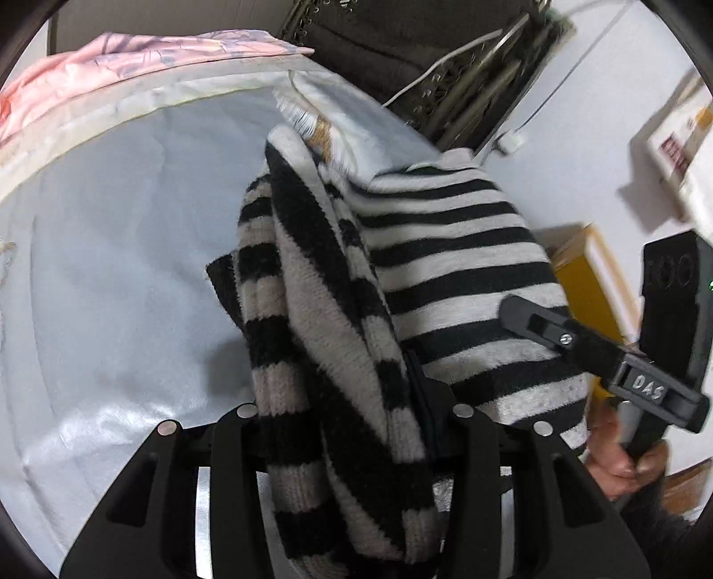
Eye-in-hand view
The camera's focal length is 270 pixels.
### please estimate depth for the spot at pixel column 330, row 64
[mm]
479 millimetres

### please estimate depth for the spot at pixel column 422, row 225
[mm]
164 millimetres

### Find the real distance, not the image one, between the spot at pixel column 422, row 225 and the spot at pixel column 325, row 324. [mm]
114 millimetres

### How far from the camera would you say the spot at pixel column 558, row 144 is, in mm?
407 millimetres

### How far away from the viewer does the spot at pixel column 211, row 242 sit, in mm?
162 millimetres

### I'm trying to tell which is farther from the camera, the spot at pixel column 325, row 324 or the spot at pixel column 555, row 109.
the spot at pixel column 555, row 109

